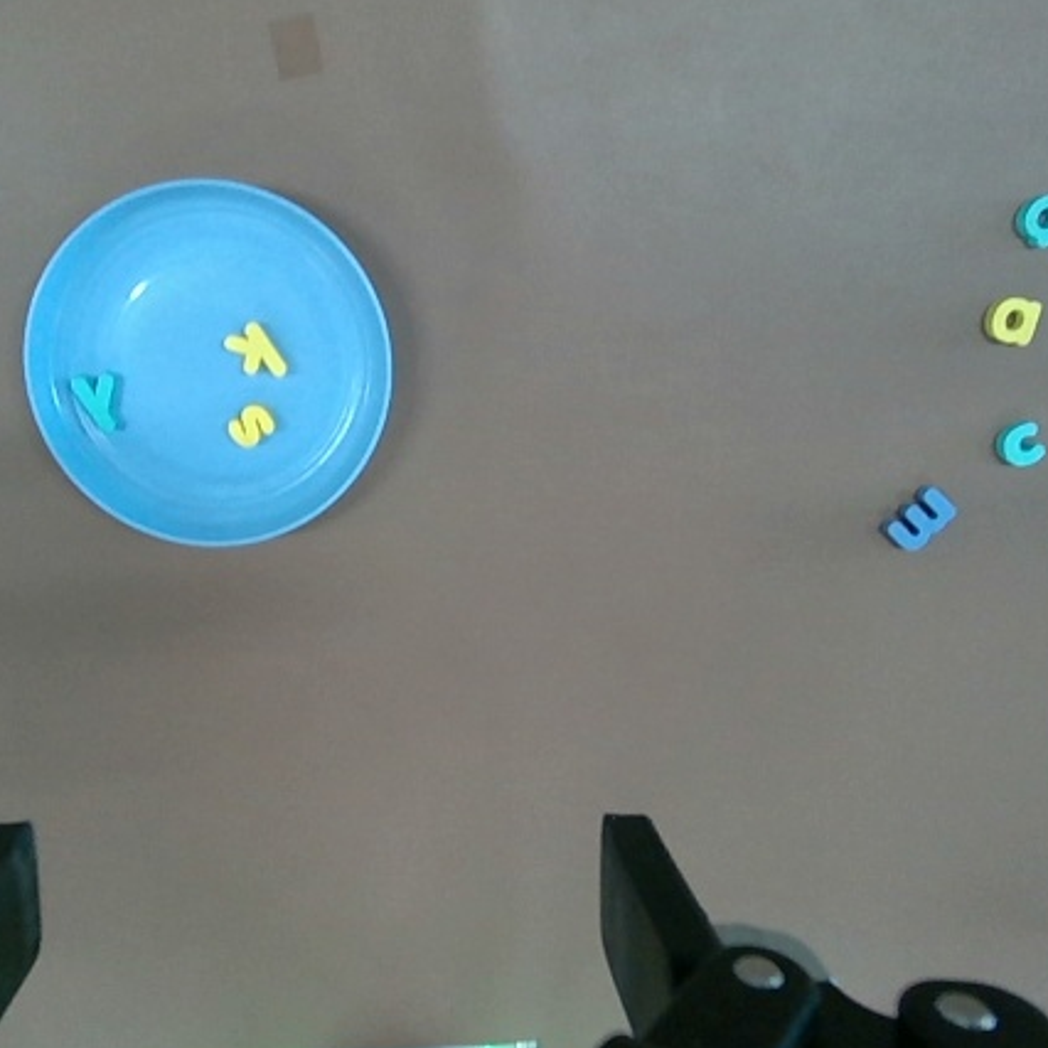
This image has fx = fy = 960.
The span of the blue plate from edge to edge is 20cm.
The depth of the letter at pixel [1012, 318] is 53cm.
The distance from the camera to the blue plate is 53cm.
